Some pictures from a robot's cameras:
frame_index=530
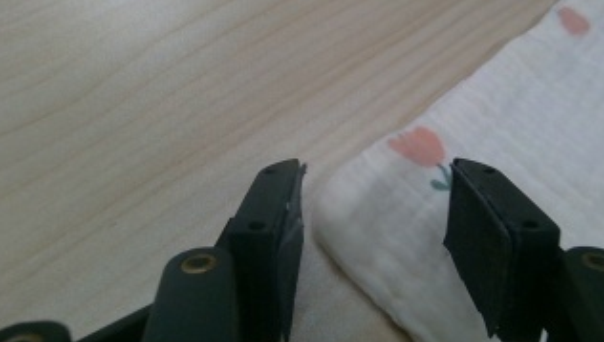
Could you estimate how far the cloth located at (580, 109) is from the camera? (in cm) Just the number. 14.2
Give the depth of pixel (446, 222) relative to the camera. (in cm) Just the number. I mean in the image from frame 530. 11.8
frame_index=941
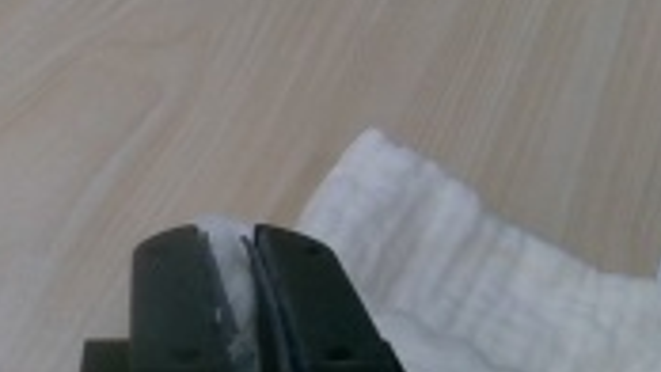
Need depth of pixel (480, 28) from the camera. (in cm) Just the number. 31.4
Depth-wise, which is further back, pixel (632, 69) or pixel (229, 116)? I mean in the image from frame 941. pixel (632, 69)
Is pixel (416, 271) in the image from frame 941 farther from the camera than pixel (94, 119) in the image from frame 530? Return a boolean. True
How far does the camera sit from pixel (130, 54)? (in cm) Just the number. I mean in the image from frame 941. 24.8
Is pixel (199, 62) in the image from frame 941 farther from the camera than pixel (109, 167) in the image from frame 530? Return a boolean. True
